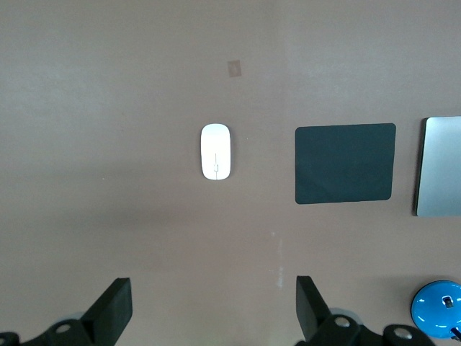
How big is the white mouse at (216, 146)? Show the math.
Actual size ≈ 11.3 cm
Opposite edges: (216, 123), (216, 179)
Size in pixels = 179 - 123 = 56 px
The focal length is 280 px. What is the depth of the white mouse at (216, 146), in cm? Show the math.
Depth = focal length · actual size / size in pixels = 280 · 11.3 / 56 = 56.5 cm
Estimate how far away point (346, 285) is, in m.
0.641
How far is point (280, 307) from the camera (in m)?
0.651
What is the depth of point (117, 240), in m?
0.607
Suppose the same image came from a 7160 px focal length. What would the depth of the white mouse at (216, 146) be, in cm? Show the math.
Depth = focal length · actual size / size in pixels = 7160 · 11.3 / 56 = 1444.8 cm
